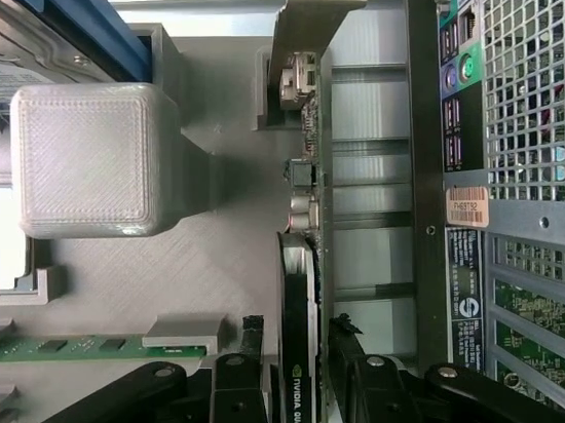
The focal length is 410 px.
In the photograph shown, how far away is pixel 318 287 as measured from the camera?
138mm

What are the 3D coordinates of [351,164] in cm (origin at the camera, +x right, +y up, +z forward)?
(3.8, 2.6, 22.2)

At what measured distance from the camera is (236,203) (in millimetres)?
215

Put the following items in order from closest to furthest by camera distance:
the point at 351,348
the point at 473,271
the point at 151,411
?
the point at 151,411 → the point at 351,348 → the point at 473,271

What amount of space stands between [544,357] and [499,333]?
3.0 cm

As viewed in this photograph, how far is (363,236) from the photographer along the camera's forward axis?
8.82 inches

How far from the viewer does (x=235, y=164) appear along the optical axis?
0.700 ft

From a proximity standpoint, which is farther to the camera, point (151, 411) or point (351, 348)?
point (351, 348)

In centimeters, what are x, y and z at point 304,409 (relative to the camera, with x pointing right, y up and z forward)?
(0.8, -6.9, 14.2)

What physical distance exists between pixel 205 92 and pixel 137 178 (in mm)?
150

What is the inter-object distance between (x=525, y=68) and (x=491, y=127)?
28mm

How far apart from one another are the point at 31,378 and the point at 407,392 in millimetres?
209

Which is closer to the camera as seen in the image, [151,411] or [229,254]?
[151,411]

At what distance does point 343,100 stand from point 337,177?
0.138 feet

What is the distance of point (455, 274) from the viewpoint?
0.206 m

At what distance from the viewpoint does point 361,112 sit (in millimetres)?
221

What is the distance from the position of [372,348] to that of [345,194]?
87 mm

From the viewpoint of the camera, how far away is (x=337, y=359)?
125mm

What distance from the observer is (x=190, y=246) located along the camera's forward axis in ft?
0.704

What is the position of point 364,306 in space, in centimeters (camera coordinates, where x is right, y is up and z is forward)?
(4.5, -5.3, 22.6)

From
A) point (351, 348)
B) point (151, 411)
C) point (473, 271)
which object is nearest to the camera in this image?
point (151, 411)

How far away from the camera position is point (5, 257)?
19.4 cm
